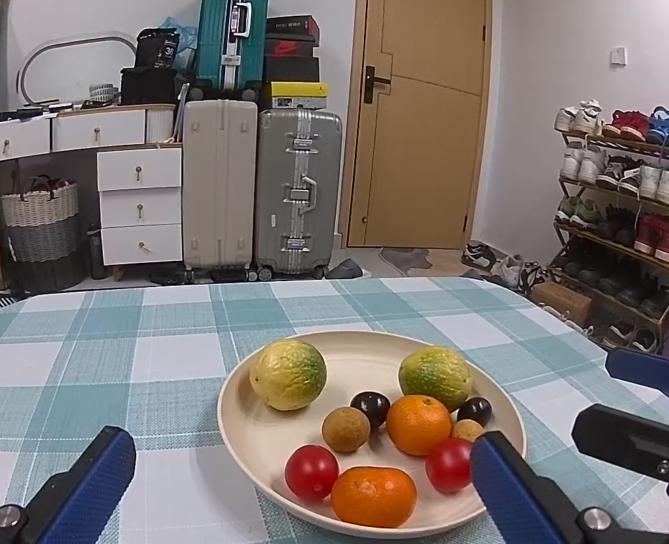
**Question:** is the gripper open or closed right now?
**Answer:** it's open.

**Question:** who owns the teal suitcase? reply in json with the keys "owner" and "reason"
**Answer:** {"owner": null, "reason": "can't tell who owns it from a photo"}

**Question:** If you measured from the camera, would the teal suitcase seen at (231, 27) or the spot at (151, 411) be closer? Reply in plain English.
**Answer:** Closer: the spot at (151, 411)

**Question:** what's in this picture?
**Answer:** a plate of fruit sits on a checkered tablecloth, with suitcases, a white desk, a door and a full shoe rack in the room behind it.

